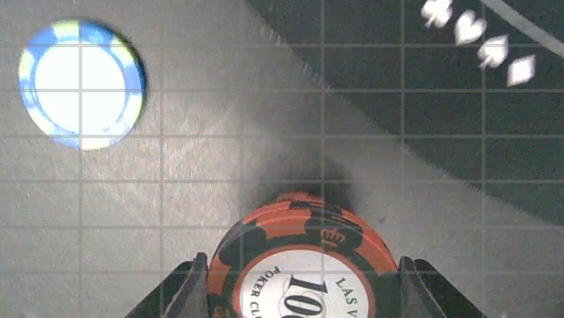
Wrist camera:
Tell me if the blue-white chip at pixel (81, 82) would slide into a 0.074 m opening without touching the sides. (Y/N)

Y

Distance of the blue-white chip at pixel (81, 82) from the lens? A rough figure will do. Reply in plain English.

About 0.14 m.

